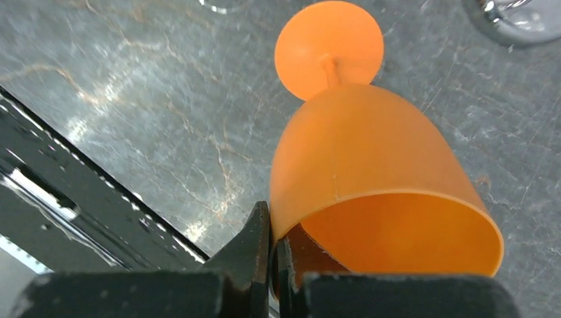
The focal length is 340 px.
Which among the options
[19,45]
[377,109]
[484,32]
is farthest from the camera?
[484,32]

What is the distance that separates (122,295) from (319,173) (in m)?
0.081

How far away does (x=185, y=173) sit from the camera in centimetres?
34.3

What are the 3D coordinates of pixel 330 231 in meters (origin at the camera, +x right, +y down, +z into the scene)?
(0.023, 0.033, 0.156)

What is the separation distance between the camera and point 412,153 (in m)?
0.108

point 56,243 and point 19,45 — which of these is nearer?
point 19,45

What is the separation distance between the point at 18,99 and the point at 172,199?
16.8cm

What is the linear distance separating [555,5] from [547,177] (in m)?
0.177

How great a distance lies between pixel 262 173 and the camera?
0.350 m

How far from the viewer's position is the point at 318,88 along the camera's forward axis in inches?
9.65

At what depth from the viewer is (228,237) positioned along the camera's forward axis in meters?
0.361

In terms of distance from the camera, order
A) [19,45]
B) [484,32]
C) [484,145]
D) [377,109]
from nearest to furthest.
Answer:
[377,109] → [19,45] → [484,32] → [484,145]

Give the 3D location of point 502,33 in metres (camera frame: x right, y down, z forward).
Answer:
(0.211, -0.119, 0.328)

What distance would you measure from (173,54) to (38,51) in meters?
0.120

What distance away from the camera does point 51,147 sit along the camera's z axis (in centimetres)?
32.7

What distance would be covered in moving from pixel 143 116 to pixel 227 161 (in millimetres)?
91

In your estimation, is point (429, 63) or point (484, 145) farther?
point (484, 145)

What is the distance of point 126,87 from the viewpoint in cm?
32.2

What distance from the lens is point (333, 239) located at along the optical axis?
0.155 m

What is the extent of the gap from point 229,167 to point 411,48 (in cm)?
21.4

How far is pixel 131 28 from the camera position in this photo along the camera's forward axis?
0.312 metres

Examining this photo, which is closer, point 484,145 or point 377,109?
point 377,109

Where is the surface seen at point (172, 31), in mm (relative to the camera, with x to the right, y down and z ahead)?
(-99, -117, 316)
